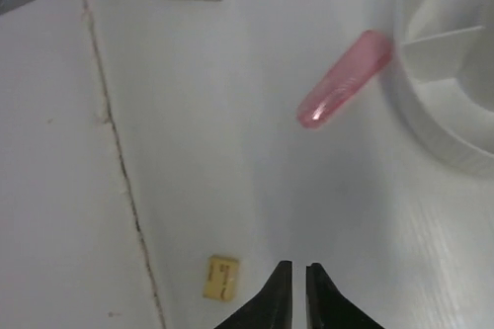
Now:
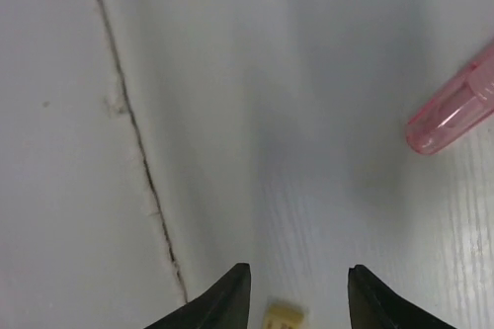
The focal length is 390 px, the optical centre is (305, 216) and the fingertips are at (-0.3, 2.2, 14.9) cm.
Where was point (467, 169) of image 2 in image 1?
[337, 134]
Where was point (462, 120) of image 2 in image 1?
[330, 103]
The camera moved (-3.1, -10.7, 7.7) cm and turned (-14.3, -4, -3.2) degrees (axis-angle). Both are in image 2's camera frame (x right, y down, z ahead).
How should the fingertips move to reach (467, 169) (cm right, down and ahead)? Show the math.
In image 1: (337, 134)
Lens distortion: small
Without the rotation = (337, 134) rotated by (14.3, 4, 3.2) degrees = (377, 26)
Parallax in y = 26 − 169 = -143 px
Pixels from centre = 26 − 216 = -190 px
Depth = (focal length × move down − pixels from centre × move ahead) / parallax = (390 × (-10.7) − (-190) × 7.7) / (-143) = (-4173 − (-1463)) / (-143) = -2710 / (-143) = 19.0 cm
Right of the camera = (x − centre x) × depth / focal length = (467 − 305) × 19.0 / 390 = 7.9 cm
Down from the camera = (y − centre y) × depth / focal length = (169 − 216) × 19.0 / 390 = -2.3 cm
From the fingertips = (right, down, depth) − fingertips = (7.9, -2.3, 19.0) − (-0.3, 2.2, 14.9) = (8.2, -4.5, 4.1) cm
If I closed now, would that point be between the fingertips? no
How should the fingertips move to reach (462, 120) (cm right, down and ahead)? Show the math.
In image 1: (330, 103)
Lens distortion: small
Without the rotation = (330, 103) rotated by (14.3, 4, 3.2) degrees = (372, -12)
Parallax in y = -12 − 120 = -132 px
Pixels from centre = -12 − 216 = -228 px
Depth = (focal length × move down − pixels from centre × move ahead) / parallax = (390 × (-10.7) − (-228) × 7.7) / (-132) = (-4173 − (-1755.6)) / (-132) = -2417.4 / (-132) = 18.3 cm
Right of the camera = (x − centre x) × depth / focal length = (462 − 305) × 18.3 / 390 = 7.4 cm
Down from the camera = (y − centre y) × depth / focal length = (120 − 216) × 18.3 / 390 = -4.5 cm
From the fingertips = (right, down, depth) − fingertips = (7.4, -4.5, 18.3) − (-0.3, 2.2, 14.9) = (7.7, -6.7, 3.4) cm
If I closed now, would that point be between the fingertips? no
